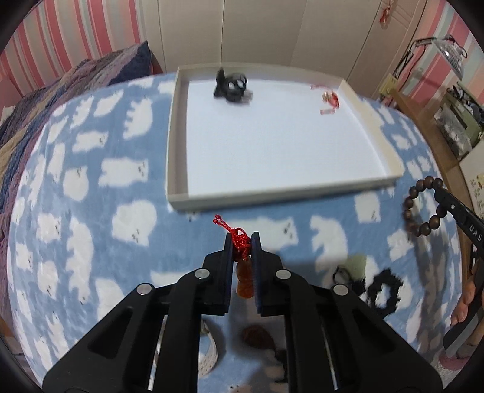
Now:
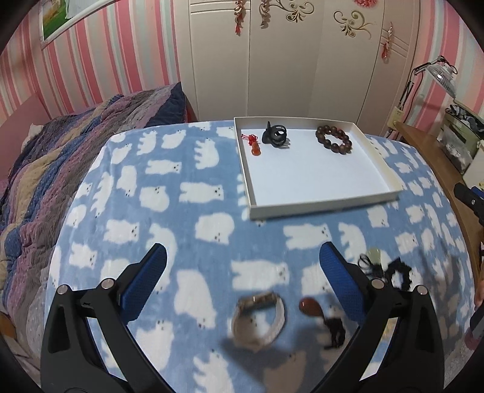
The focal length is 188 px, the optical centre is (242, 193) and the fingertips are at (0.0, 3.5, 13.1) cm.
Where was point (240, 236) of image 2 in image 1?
[163, 236]
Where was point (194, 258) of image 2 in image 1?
[110, 264]
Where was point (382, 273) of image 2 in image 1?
[363, 290]
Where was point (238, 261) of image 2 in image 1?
[159, 272]
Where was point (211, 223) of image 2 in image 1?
[129, 216]
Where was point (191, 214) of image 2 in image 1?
[109, 203]
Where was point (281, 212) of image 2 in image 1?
[221, 202]
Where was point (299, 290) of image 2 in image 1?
[242, 316]
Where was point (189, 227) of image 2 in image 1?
[105, 221]
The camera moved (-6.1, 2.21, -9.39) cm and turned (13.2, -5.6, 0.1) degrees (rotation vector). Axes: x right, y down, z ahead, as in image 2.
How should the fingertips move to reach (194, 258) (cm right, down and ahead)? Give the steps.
Match in image 1: (110, 264)
Lens distortion: too large to triangulate
Depth by eye: about 23.9 cm
Right of the camera: about -6.6 cm
Down from the camera: about 8.8 cm
From the fingertips = (right, down, depth) - fingertips = (-6.6, 8.8, 23.9) - (0.0, 3.5, 13.1) = (-6.6, 5.3, 10.8) cm
Between the fingers? no
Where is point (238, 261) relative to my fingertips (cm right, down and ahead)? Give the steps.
Match in image 1: (159, 272)
Lens distortion: too large to triangulate
Depth by eye: about 23.9 cm
Right of the camera: about -0.6 cm
Down from the camera: about 9.1 cm
From the fingertips = (right, down, depth) - fingertips = (-0.6, 9.1, 23.9) - (0.0, 3.5, 13.1) = (-0.6, 5.6, 10.8) cm
Between the fingers? no
